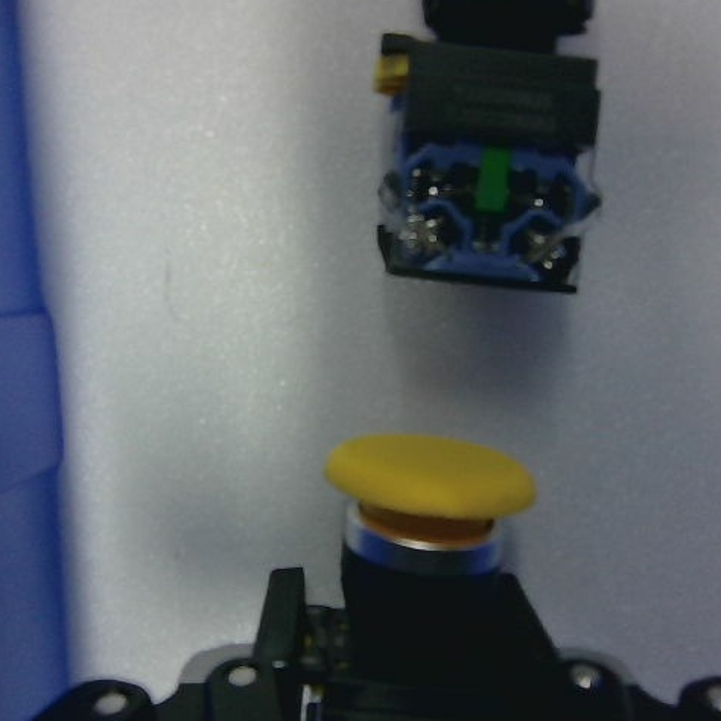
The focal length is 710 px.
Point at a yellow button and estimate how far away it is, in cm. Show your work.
Location: (408, 473)
Edges: (326, 465), (534, 487)
Apparent size = √((534 - 326)² + (487 - 465)²) = 209 px
Real size ≈ 4.2 cm
Depth = focal length × real size / apparent size = 710 × 4.2 / 209 = 14.3 cm
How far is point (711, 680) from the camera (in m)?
0.105
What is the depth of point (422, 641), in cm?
12.5
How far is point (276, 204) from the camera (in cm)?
15.4
